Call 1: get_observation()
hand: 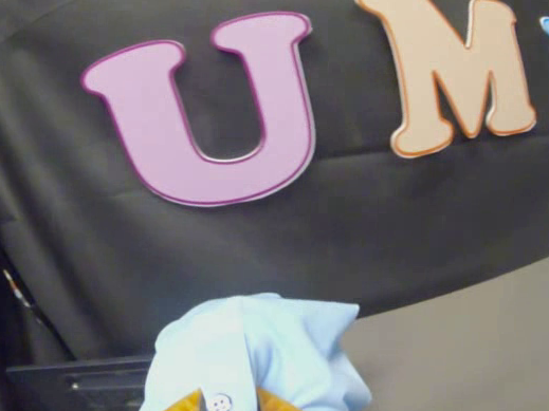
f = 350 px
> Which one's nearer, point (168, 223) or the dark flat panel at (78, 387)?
The dark flat panel at (78, 387)
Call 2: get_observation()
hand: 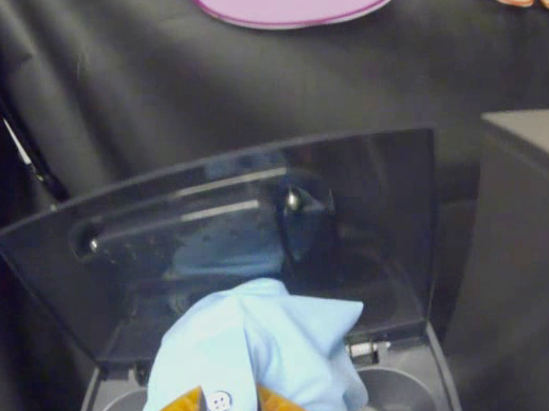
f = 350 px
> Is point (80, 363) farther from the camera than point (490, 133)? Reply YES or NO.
YES
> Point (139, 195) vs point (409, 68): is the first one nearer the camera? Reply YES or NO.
YES
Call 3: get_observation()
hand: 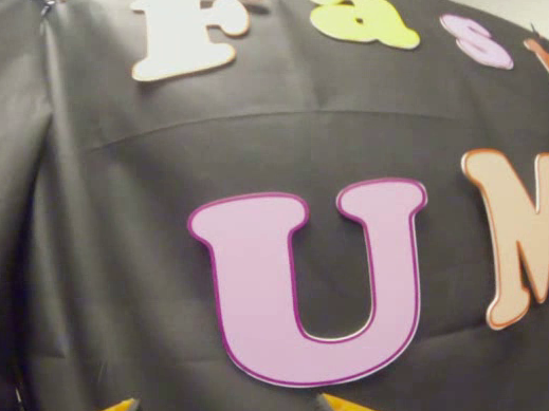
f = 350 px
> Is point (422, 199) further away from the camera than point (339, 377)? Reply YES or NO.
YES
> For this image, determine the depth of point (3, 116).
36.3 cm
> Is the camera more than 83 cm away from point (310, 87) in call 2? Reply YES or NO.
NO
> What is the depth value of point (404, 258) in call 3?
43.0 cm
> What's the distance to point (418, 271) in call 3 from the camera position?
43.1 cm
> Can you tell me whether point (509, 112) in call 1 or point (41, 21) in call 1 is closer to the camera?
Point (41, 21) in call 1
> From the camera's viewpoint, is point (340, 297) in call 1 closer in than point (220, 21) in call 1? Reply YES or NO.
NO
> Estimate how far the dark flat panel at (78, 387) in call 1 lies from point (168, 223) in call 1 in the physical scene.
29.9 cm
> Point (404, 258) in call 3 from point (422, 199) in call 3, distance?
9.7 cm
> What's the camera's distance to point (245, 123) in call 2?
43.8 cm
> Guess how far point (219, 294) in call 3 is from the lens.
41.0 cm
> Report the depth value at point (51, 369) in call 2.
29.8 cm
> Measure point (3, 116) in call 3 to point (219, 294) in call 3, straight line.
41.9 cm
